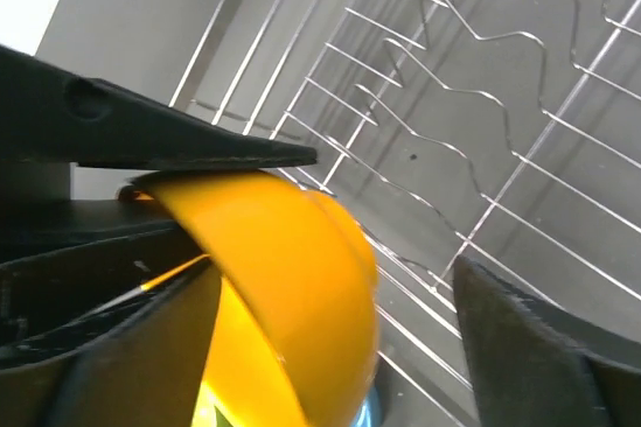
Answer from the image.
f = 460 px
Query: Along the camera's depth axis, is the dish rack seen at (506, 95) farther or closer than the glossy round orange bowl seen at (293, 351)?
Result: Farther.
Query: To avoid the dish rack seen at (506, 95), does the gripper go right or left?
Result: Left.
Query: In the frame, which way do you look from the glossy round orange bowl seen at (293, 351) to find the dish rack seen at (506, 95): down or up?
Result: Up.
